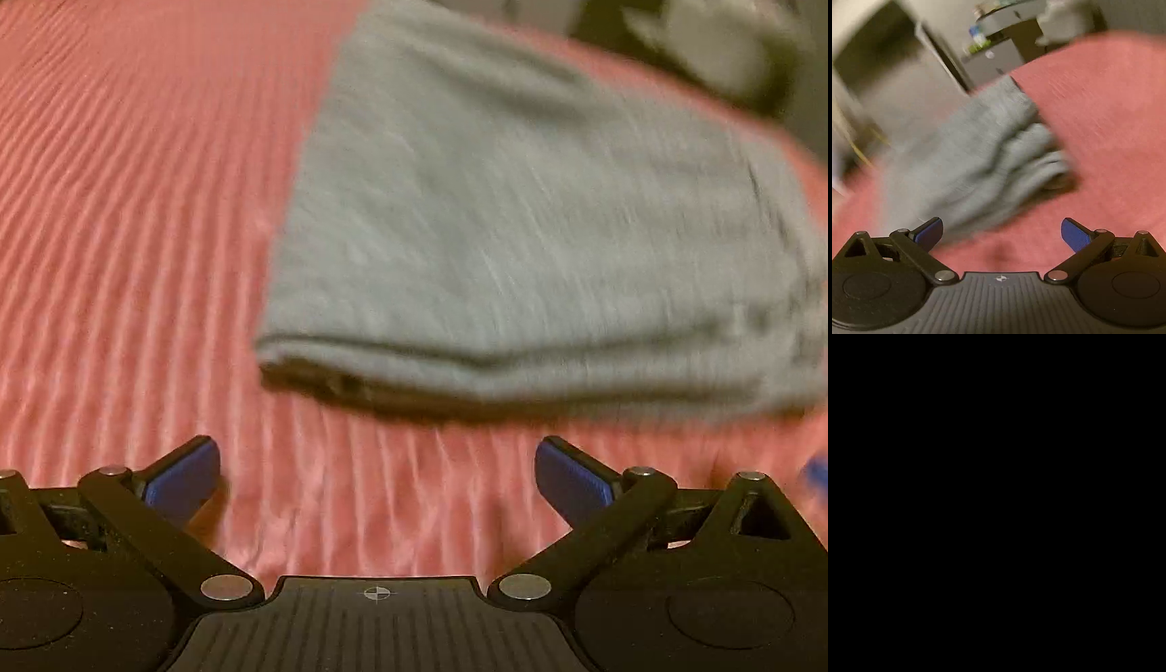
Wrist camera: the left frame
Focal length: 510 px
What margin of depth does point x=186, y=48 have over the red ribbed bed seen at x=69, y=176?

By about 10.5 cm.

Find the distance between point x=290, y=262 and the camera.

Maybe 19.4 cm.

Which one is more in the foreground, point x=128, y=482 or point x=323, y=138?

Point x=128, y=482.

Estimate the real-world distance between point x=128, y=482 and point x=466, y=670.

Around 7.6 cm.

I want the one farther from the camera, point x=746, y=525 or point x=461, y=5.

point x=461, y=5

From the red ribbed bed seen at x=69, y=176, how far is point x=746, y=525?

Approximately 33.2 cm.

